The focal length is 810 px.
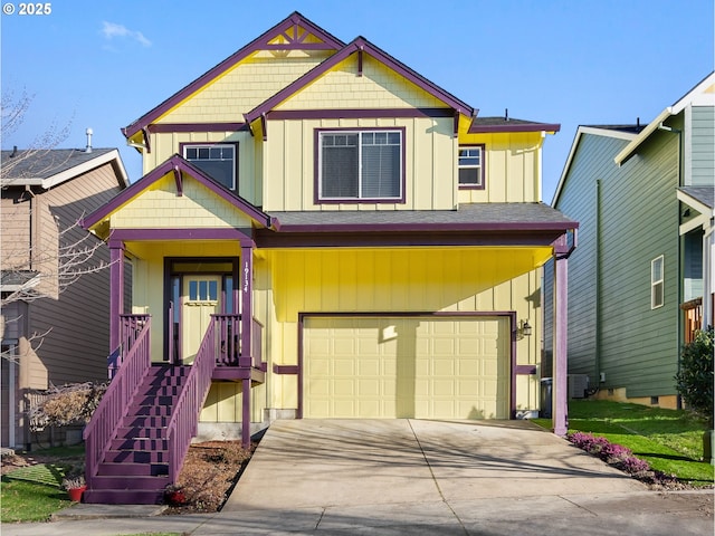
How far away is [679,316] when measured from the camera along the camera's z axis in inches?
647

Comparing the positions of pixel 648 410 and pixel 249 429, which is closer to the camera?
pixel 249 429

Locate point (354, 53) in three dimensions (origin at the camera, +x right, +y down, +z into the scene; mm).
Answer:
(-53, -4118, 15594)

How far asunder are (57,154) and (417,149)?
9.24 meters

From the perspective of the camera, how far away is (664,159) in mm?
17781

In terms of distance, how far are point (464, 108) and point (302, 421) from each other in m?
6.71

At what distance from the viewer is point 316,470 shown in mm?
12039

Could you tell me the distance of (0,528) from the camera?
377 inches

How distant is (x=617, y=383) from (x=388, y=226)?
932cm

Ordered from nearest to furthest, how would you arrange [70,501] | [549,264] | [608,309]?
[70,501] → [608,309] → [549,264]

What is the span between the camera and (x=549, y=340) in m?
24.5

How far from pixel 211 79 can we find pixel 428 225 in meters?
5.68

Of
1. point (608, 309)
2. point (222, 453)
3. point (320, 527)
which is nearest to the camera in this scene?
point (320, 527)

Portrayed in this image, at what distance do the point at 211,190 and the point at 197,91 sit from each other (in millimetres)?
3636

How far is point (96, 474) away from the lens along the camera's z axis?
37.2ft

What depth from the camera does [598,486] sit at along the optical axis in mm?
10781

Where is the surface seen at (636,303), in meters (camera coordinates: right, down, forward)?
(6.67, 0.84, 19.48)

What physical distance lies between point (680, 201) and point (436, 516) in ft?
32.8

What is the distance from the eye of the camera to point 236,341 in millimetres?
14406

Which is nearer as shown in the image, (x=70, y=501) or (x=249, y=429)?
(x=70, y=501)

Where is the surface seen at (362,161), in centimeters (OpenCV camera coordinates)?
(10, -205, 1568)

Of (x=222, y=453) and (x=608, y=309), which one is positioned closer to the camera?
(x=222, y=453)

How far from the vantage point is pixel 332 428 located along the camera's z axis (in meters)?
15.0
